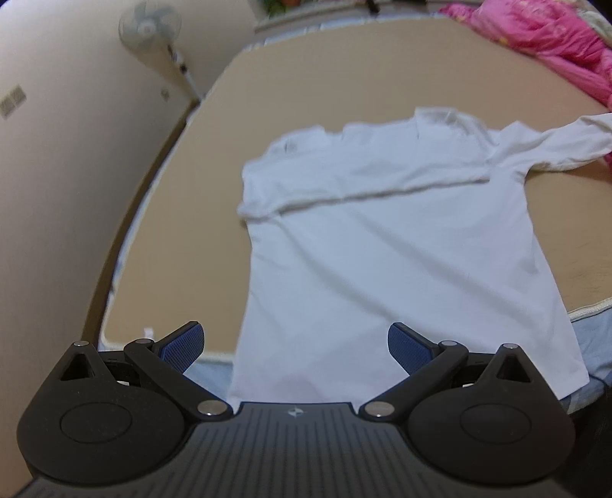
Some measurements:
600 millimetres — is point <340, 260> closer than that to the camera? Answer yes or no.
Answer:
yes
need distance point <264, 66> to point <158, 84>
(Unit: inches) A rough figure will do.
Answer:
52 inches
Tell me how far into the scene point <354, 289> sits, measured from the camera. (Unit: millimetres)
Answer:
361 millimetres
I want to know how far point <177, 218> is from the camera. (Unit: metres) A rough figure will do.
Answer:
0.58 metres
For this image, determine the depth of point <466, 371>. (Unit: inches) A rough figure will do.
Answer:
3 inches
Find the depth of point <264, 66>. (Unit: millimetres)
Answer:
1020 millimetres
